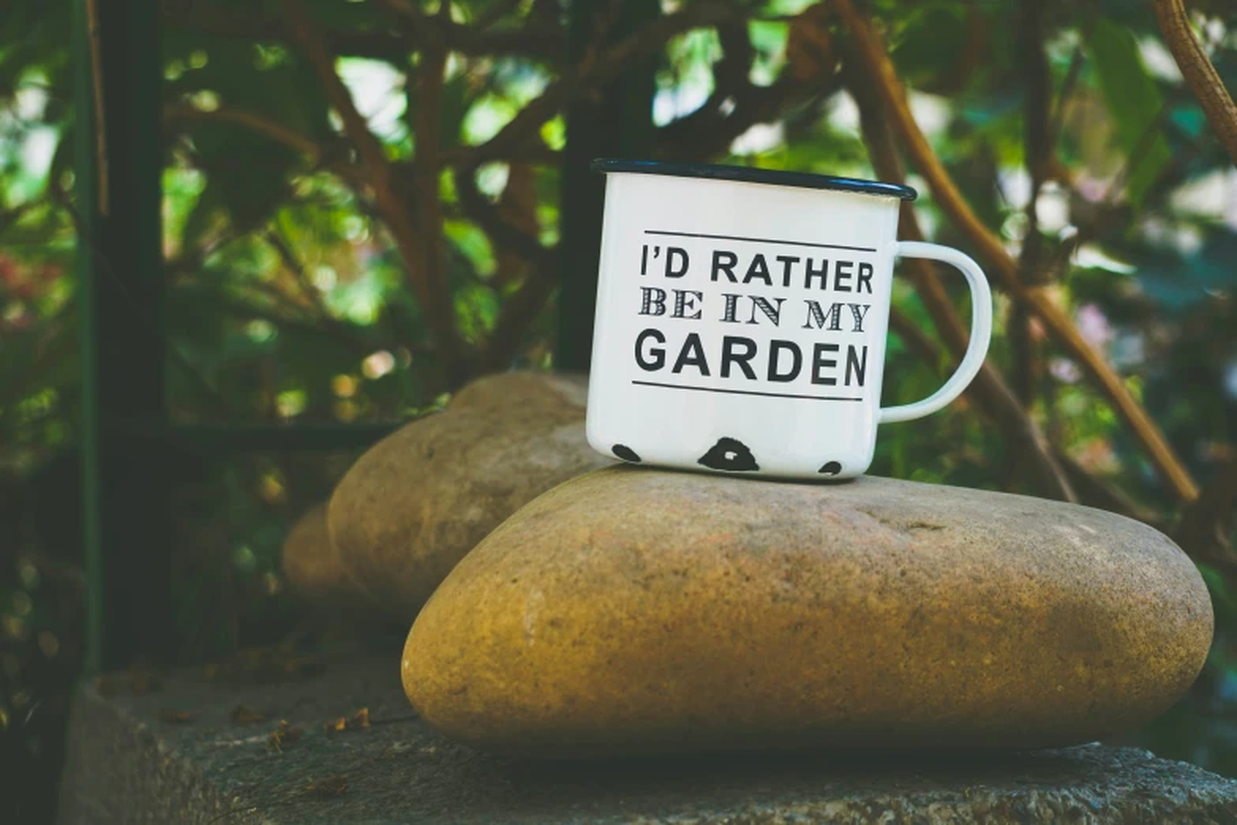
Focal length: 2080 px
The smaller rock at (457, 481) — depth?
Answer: 0.653 m
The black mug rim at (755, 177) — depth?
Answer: 0.549 m
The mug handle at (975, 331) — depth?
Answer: 0.588 m
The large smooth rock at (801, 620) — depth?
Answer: 0.533 m
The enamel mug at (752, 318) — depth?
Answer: 0.553 m
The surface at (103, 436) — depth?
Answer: 0.700 m
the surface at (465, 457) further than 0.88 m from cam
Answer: No
